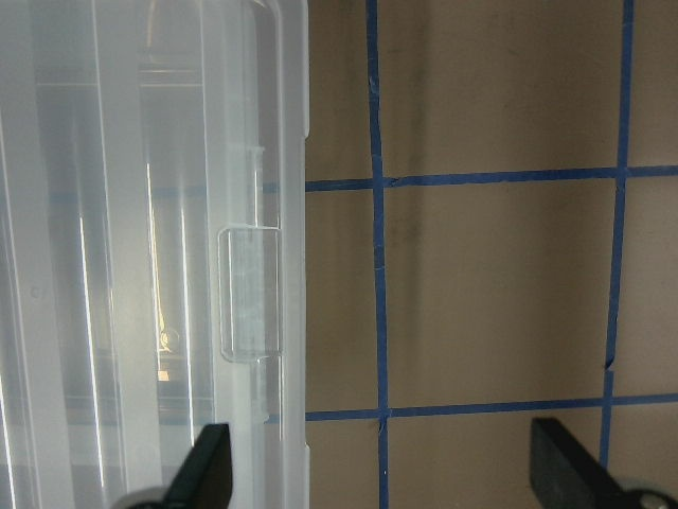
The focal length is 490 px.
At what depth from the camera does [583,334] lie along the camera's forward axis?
1.656 feet

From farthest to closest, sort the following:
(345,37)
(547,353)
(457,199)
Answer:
(547,353)
(457,199)
(345,37)

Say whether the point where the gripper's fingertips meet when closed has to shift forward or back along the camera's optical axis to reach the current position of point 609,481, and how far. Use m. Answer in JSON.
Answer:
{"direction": "back", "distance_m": 0.049}

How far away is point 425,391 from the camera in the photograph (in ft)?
1.680

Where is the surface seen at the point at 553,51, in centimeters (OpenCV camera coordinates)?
(19.6, -18.7, 45.4)

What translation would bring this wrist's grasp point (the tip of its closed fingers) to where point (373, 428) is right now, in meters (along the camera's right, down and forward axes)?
(0.022, 0.125, 0.358)

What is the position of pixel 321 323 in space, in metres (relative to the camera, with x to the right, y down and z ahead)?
(-0.020, 0.070, 0.495)

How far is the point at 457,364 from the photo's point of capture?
19.98 inches

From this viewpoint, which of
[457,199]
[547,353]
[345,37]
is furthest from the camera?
[547,353]

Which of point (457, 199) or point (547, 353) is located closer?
point (457, 199)

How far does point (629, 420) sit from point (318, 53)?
0.493m

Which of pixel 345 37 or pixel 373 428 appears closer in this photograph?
pixel 345 37

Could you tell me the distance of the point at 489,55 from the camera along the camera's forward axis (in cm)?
45.3

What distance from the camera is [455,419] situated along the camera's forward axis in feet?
1.701

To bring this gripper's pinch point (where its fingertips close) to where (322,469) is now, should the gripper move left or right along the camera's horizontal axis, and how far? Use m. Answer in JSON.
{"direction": "left", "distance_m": 0.032}

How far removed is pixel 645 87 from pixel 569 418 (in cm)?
33.9

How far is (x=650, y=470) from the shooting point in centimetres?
53.5

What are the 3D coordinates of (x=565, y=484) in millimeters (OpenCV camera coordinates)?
(56, 58, 123)

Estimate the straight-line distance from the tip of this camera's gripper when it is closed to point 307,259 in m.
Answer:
0.331

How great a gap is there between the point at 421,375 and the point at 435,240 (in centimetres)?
14.2

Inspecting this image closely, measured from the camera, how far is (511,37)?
45.1cm

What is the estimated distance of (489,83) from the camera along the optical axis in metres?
0.458

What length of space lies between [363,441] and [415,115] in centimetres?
33.6

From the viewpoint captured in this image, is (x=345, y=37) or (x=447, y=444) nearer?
(x=345, y=37)

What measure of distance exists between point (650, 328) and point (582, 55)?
281 mm

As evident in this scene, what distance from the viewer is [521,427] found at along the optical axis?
52.2cm

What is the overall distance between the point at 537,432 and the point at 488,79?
15.38 inches
